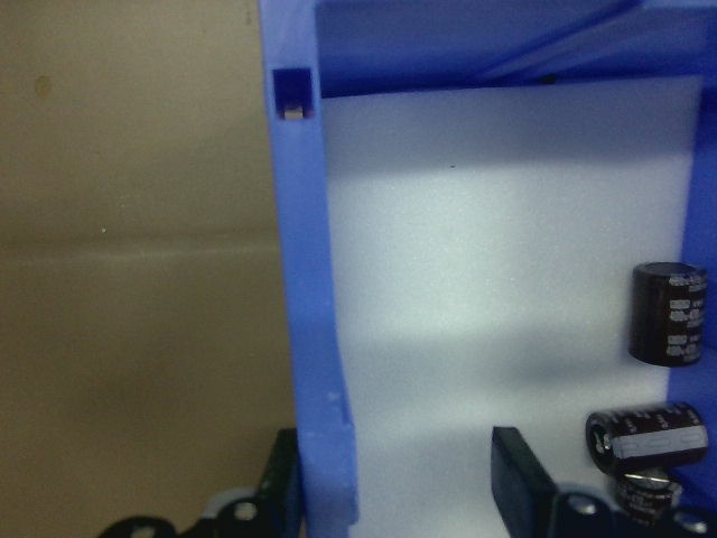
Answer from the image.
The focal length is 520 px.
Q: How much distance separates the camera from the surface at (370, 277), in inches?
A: It's 9.1 in away.
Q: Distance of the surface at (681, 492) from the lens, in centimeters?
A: That's 24.1 cm.
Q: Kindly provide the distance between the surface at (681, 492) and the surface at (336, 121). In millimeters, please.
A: roughly 232 mm
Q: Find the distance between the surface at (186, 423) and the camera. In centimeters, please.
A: I'd estimate 23.3 cm.
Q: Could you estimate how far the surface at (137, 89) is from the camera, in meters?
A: Roughly 0.205 m.
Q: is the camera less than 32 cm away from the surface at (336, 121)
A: Yep
